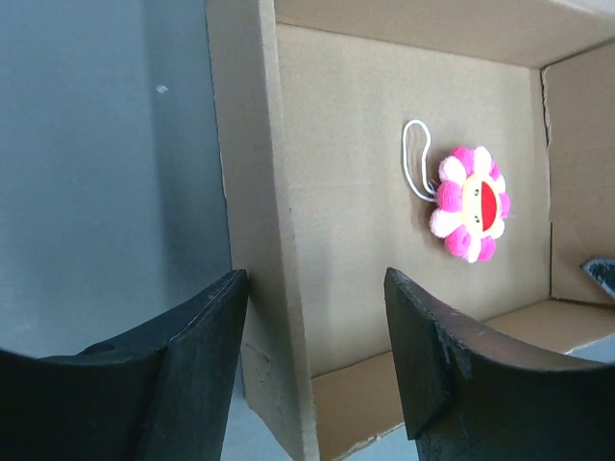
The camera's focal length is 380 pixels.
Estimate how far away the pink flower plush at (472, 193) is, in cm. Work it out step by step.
Real size ~ 6.7 cm
Endpoints: (462, 257), (481, 147)
Size in pixels = sqrt((481 - 462)**2 + (257 - 147)**2) = 112 px
Distance = focal length * real size / size in pixels = 380 * 6.7 / 112 = 22.7 cm
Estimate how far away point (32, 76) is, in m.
0.14
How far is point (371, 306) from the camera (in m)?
0.21
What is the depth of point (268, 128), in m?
0.11
